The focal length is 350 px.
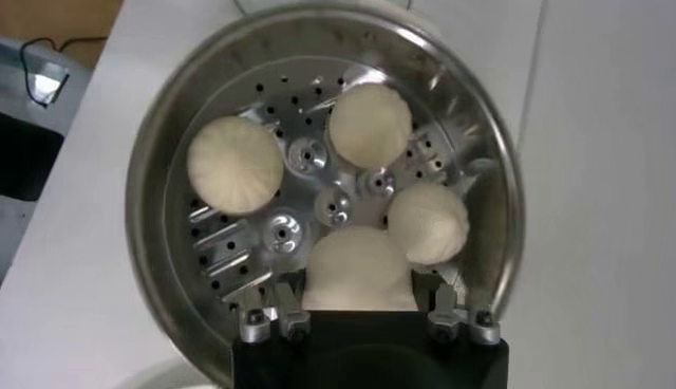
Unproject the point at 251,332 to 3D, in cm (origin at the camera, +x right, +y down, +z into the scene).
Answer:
(-3.7, 5.6, 14.2)

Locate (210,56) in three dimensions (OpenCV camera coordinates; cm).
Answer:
(-9.2, -9.7, 24.0)

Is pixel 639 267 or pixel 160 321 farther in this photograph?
pixel 639 267

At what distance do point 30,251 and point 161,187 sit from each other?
0.244 metres

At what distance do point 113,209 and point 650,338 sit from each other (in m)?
0.840

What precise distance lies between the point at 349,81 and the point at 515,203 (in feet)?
0.601

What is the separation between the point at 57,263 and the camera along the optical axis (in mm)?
380

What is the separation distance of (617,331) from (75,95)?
120.6cm

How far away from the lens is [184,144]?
10.96 inches

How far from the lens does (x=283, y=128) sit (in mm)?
314

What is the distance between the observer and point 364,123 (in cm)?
29.9

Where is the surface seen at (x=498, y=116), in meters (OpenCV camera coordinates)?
(0.130, -0.066, 0.286)

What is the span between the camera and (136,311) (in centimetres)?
39.4

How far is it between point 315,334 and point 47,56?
3.358 feet

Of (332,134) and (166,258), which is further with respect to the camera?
(332,134)

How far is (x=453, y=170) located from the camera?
323 millimetres

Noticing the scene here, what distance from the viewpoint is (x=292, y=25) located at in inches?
10.26

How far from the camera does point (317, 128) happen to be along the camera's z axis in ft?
1.054

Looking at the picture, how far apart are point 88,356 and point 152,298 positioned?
0.245 m

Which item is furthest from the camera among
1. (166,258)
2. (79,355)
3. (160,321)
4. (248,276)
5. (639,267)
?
(639,267)

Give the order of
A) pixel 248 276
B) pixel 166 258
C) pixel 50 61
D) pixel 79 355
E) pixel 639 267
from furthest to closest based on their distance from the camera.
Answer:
pixel 50 61
pixel 639 267
pixel 79 355
pixel 248 276
pixel 166 258

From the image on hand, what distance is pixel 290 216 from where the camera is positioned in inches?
12.10

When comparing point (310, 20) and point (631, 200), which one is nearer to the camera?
point (310, 20)
